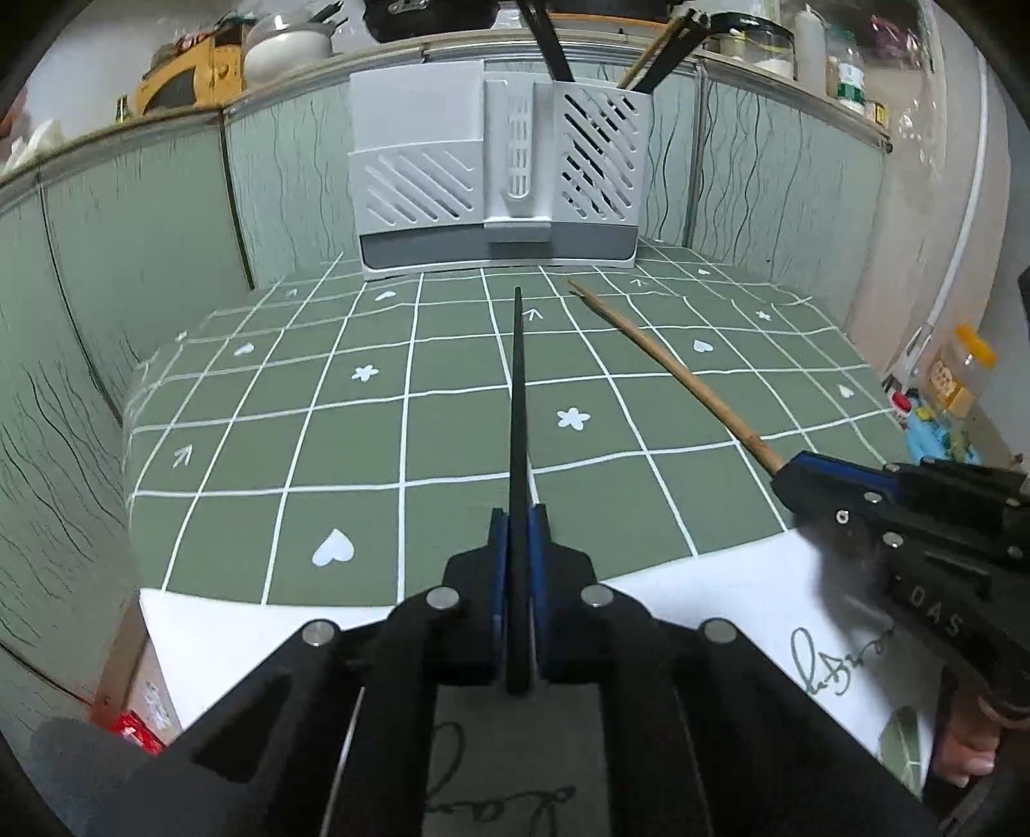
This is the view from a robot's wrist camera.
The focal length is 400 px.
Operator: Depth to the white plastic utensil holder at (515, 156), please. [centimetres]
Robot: 25.5 cm
